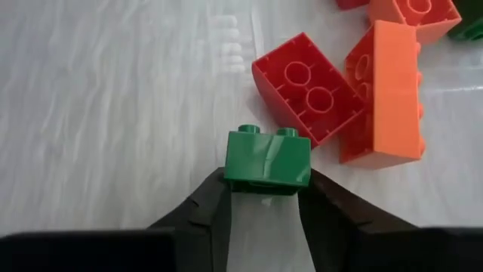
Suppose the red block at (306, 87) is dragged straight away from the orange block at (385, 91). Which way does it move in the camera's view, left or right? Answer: Left
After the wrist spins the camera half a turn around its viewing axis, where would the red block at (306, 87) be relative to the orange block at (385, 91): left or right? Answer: Right
